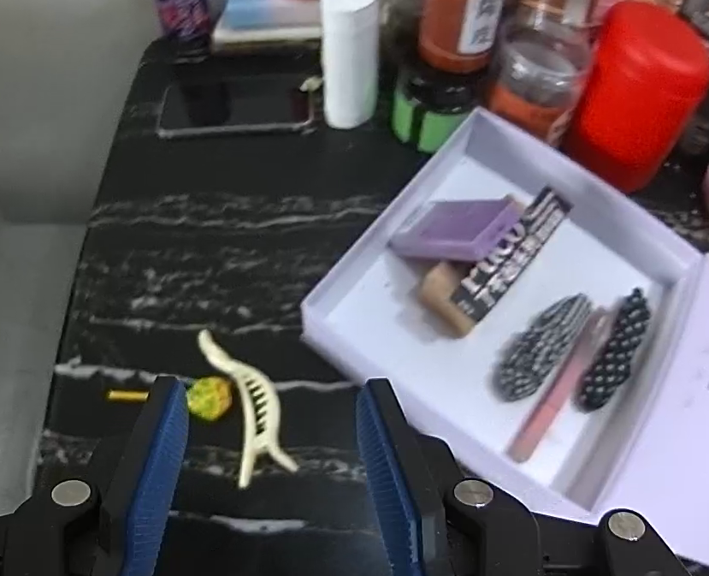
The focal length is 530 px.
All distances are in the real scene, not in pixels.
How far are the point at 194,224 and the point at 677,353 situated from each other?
37.4 cm

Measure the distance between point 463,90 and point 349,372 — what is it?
0.231 meters

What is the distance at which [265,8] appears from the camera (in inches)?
17.75

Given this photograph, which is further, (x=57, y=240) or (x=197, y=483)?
(x=57, y=240)

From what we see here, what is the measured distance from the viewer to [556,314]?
358 millimetres

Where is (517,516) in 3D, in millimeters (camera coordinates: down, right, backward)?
(36, 27, -76)

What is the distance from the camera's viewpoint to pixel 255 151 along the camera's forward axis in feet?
1.455

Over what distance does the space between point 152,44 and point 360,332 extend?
40.8 cm

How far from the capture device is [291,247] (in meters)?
0.401

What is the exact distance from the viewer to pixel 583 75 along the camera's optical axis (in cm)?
36.0

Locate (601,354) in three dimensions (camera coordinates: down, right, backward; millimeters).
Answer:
(50, 181, -353)

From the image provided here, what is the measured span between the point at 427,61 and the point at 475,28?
0.180ft

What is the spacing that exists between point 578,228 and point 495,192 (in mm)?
78

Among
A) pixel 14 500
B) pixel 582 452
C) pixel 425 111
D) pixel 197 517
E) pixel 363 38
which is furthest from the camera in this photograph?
pixel 14 500

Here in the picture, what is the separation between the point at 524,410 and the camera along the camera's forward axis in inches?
13.68

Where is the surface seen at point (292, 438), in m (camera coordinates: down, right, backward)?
(0.099, -0.038, -0.336)

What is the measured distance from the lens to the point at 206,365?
355mm

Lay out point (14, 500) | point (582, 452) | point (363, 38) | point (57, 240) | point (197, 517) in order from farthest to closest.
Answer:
point (57, 240) → point (14, 500) → point (363, 38) → point (582, 452) → point (197, 517)

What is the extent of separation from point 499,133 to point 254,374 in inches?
10.39

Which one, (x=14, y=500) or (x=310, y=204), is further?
(x=14, y=500)

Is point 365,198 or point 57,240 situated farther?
point 57,240

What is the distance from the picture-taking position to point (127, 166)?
1.418 ft

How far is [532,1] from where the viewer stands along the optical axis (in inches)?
13.02
